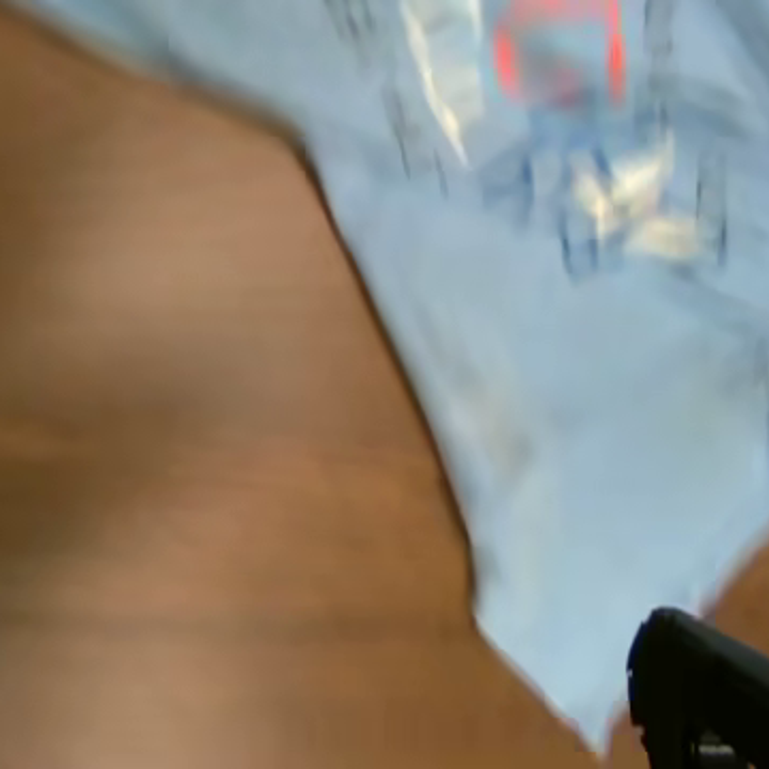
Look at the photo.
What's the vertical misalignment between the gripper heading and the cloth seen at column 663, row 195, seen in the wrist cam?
Up 0.8cm
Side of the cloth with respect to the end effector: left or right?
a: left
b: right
b
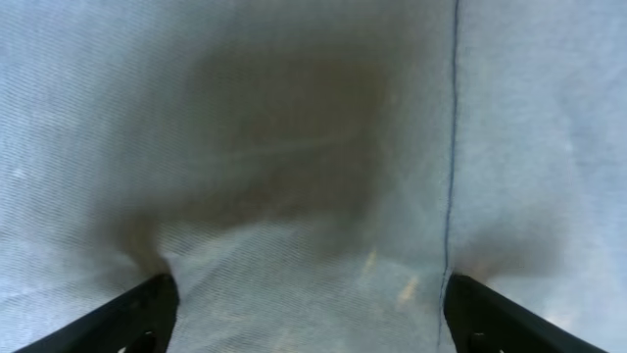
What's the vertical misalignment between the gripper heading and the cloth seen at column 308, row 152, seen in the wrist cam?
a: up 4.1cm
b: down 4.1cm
a
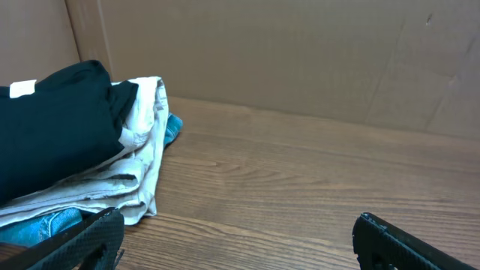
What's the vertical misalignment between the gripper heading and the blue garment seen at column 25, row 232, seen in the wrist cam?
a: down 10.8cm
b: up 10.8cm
a
